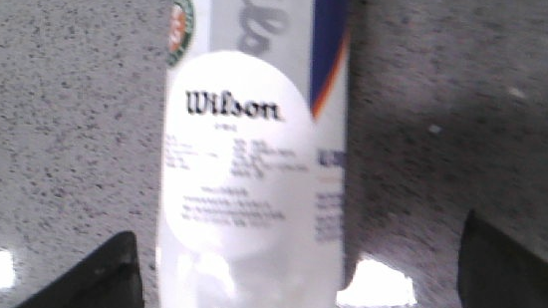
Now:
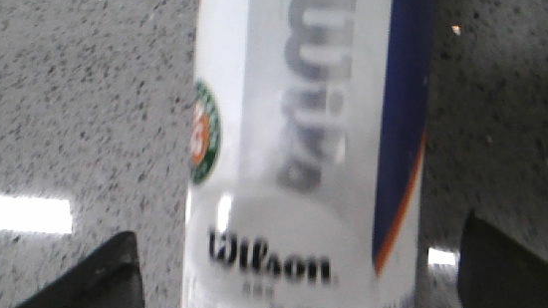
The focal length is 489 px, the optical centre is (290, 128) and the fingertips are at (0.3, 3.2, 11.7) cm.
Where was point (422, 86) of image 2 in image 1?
out of view
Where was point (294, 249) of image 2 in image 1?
[251, 96]
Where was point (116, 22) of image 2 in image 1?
out of view
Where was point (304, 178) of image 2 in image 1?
[257, 45]
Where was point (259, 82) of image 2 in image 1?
out of view
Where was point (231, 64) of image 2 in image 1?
out of view
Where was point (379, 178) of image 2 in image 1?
[313, 49]
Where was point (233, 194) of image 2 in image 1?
[205, 59]
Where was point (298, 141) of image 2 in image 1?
[252, 19]
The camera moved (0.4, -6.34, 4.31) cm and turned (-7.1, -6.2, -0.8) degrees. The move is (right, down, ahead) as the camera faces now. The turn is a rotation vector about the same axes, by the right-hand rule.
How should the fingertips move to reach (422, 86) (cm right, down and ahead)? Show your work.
Same point in image 1: out of view, so can't triangulate
Depth by eye ~ 13.7 cm
Right of the camera = (x - centre x) * depth / focal length = (422 - 290) * 13.7 / 489 = 3.7 cm
Down from the camera = (y - centre y) * depth / focal length = (86 - 128) * 13.7 / 489 = -1.2 cm
From the fingertips = (right, down, depth) - fingertips = (3.7, -1.2, 13.7) - (0.3, 3.2, 11.7) = (3.4, -4.4, 2.0) cm
Between the fingers? no
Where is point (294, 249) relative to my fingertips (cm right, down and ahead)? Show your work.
Same point in image 1: (251, 96)
Lens distortion: small
Corrected for the turn = (251, 96) rotated by (7.1, 6.2, 0.8) degrees = (305, 34)
Parallax in y = 34 - 249 = -215 px
Pixels from centre = 34 - 128 = -94 px
Depth = (focal length * move down - pixels from centre * move ahead) / parallax = (489 * (-6.34) - (-94) * 4.31) / (-215) = (-3100.26 - (-405.14)) / (-215) = -2695.12 / (-215) = 12.5 cm
Right of the camera = (x - centre x) * depth / focal length = (294 - 290) * 12.5 / 489 = 0.1 cm
Down from the camera = (y - centre y) * depth / focal length = (249 - 128) * 12.5 / 489 = 3.1 cm
From the fingertips = (right, down, depth) - fingertips = (0.1, 3.1, 12.5) - (0.3, 3.2, 11.7) = (-0.2, -0.1, 0.8) cm
Between the fingers? maybe
